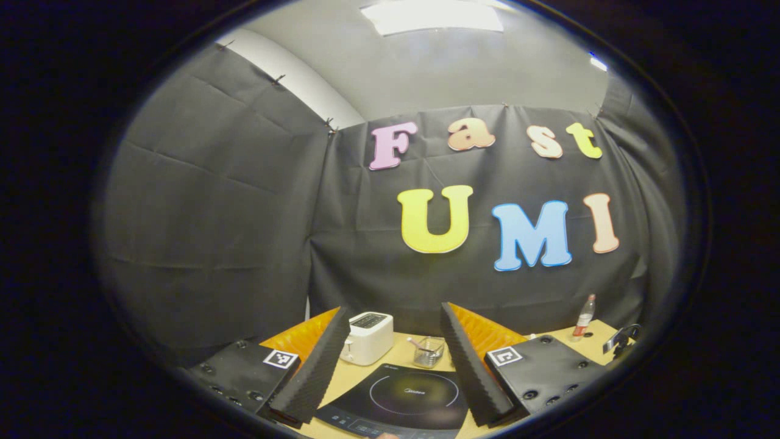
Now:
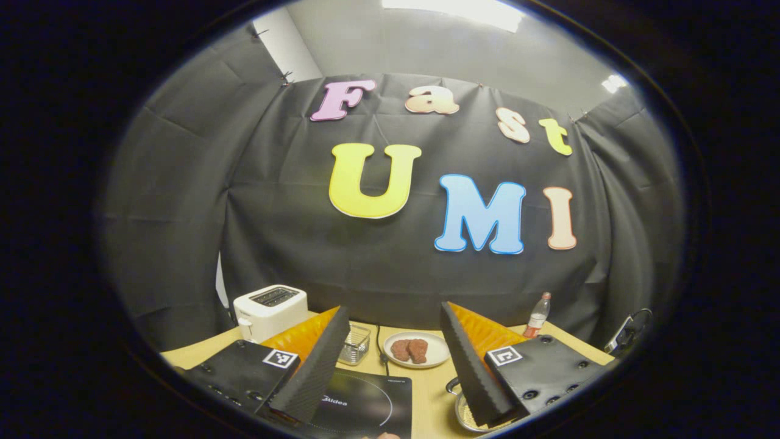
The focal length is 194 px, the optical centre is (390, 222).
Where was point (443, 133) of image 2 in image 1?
[487, 166]
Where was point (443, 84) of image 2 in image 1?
[474, 113]
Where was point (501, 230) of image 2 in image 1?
[550, 245]
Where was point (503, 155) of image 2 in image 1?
[541, 175]
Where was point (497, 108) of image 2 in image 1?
[527, 128]
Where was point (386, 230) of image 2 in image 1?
[453, 259]
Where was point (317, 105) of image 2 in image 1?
[371, 154]
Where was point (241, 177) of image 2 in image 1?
[319, 225]
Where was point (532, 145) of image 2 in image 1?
[566, 157]
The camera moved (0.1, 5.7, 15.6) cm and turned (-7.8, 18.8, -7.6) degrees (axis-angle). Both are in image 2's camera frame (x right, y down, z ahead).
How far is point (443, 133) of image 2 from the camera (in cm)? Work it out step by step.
Match in image 1: (487, 166)
Lens distortion: too large to triangulate
Depth ≈ 73.7 cm
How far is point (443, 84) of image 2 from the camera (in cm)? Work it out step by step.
Match in image 1: (474, 113)
Lens distortion: too large to triangulate
Depth ≈ 80.7 cm
